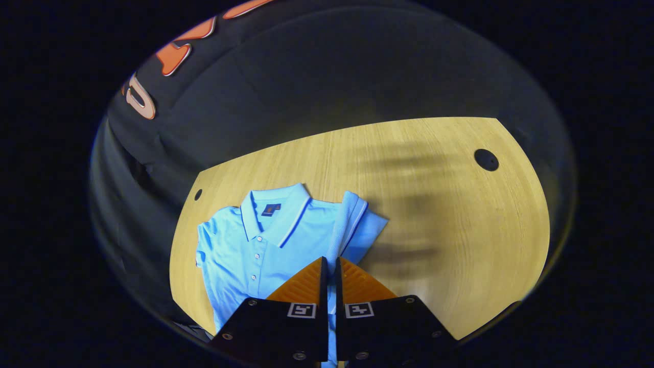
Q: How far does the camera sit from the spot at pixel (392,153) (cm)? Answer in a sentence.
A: The depth is 25.5 cm.
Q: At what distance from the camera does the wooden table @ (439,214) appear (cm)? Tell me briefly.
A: About 17.5 cm from the camera.
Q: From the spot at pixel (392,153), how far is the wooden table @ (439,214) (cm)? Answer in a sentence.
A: That's roughly 13.6 cm.
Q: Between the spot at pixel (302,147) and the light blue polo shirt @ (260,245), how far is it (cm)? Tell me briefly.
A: 24.6 cm or so.
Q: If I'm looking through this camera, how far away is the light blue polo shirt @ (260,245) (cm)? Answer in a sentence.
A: I'd estimate 24.5 cm.
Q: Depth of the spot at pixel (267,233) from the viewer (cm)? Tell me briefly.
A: Approximately 24.8 cm.
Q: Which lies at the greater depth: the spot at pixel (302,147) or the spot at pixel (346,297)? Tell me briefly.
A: Looks like the spot at pixel (302,147).
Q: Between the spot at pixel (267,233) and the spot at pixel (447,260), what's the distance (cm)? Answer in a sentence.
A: The distance is about 26.7 cm.
